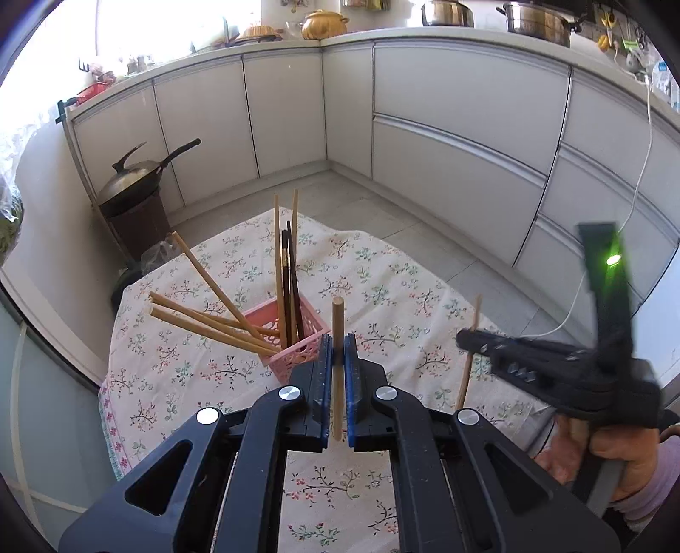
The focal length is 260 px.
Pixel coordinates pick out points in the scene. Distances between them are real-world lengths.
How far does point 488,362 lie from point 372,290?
219 mm

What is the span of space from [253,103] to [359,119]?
0.491m

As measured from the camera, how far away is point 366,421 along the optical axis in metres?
0.070

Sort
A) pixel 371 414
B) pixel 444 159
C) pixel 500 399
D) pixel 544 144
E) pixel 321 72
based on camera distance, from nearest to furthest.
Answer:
pixel 371 414
pixel 500 399
pixel 544 144
pixel 444 159
pixel 321 72

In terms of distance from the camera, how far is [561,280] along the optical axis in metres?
0.560

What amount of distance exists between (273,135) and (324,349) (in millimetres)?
1282

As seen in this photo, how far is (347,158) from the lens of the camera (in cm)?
123.2

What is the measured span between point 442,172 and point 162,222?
1057 millimetres

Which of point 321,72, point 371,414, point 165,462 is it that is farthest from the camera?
point 321,72

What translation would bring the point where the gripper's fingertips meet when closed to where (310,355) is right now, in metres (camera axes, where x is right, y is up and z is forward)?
(-0.031, -0.050, 0.145)

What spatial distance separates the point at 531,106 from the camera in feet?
1.371

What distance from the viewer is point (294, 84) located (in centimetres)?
99.1

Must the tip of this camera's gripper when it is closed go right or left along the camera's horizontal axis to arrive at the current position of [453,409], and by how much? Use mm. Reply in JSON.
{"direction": "right", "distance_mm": 145}

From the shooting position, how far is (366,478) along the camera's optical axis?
230mm

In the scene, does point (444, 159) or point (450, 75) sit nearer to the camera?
point (450, 75)

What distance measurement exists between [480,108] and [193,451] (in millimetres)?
852

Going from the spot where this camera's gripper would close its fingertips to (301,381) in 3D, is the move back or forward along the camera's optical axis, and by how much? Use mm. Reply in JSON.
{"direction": "back", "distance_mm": 39}

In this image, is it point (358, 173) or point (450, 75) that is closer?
point (450, 75)

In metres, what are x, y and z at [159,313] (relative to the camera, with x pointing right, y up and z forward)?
(-0.127, -0.025, 0.152)

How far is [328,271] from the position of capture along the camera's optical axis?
469 mm

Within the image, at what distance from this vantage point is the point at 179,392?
299mm

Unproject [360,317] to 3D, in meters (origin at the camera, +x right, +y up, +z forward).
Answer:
(0.031, -0.059, 0.393)

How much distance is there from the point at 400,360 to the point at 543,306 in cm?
67.7

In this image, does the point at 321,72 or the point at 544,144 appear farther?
the point at 321,72

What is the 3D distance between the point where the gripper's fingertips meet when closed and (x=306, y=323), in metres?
0.190

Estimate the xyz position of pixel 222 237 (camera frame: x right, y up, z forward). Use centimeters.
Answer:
(-26.1, 9.0, 53.9)

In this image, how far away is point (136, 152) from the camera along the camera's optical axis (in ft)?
2.480
